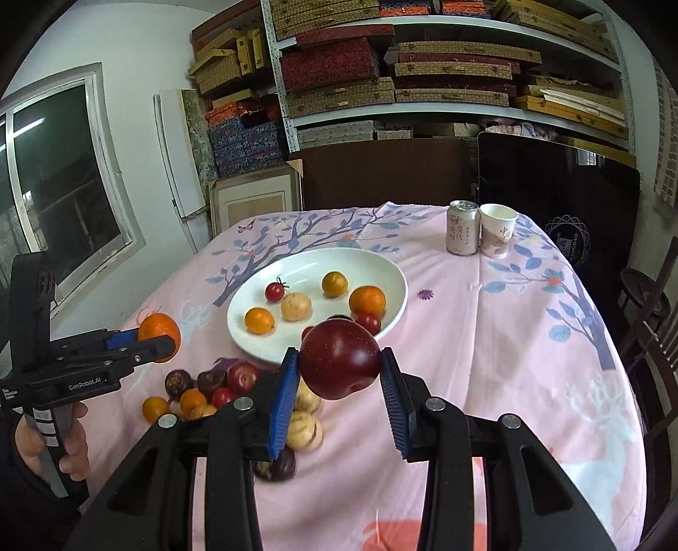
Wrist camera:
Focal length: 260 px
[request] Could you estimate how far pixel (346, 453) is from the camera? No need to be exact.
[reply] 8 inches
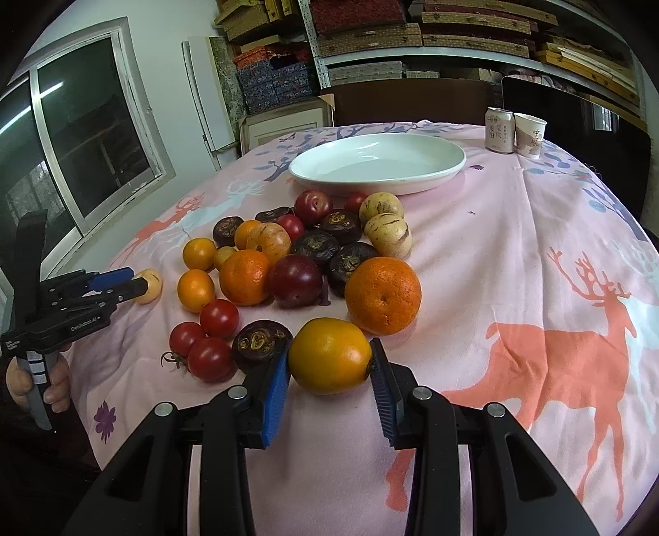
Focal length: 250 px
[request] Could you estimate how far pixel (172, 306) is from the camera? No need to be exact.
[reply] 8 inches
